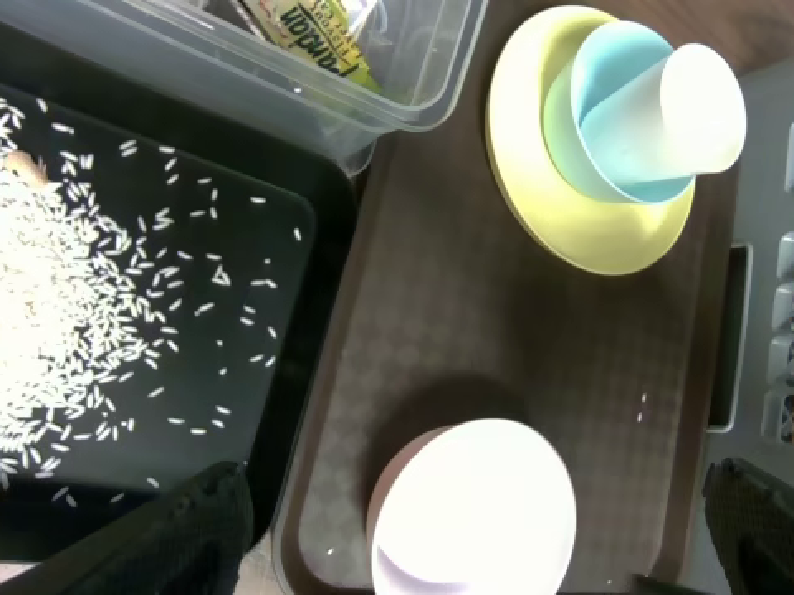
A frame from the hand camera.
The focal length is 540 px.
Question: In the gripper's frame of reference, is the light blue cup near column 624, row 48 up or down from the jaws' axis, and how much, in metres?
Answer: up: 0.065 metres

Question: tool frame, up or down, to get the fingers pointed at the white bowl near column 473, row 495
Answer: down

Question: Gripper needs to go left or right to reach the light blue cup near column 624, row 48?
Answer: right

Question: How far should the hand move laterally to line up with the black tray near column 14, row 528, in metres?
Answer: left: 0.186 metres

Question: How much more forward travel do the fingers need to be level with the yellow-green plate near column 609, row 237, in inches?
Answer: roughly 11.6 inches

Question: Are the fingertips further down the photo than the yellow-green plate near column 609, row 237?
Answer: yes

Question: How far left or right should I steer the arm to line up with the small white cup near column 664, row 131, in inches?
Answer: right: 4.1 inches

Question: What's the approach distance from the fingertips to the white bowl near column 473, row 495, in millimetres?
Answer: roughly 166 millimetres

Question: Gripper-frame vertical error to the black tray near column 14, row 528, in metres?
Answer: down: 0.106 metres

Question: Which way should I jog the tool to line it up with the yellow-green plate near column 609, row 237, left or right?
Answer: right

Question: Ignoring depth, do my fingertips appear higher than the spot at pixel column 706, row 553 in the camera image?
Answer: yes

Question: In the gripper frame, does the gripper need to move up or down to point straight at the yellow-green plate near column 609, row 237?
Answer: down

